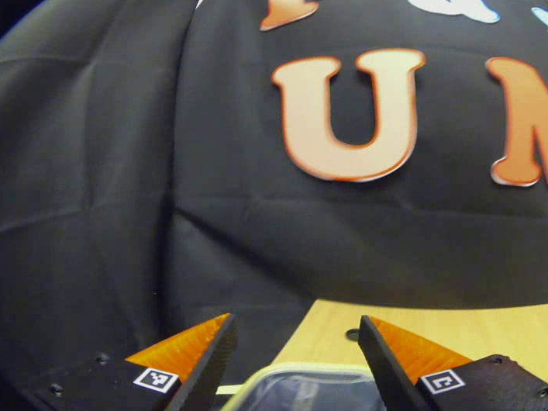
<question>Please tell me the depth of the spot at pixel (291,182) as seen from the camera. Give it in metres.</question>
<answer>Approximately 0.513 metres.</answer>
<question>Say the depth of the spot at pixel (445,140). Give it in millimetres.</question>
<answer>Approximately 339 millimetres.</answer>
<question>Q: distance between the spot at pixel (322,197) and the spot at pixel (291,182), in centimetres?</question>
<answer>Approximately 7.4 centimetres.</answer>
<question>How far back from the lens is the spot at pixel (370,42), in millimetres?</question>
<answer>Approximately 338 millimetres.</answer>
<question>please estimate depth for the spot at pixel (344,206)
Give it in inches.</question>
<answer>Approximately 19.0 inches.</answer>
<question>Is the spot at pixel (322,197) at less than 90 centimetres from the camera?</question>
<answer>Yes.</answer>
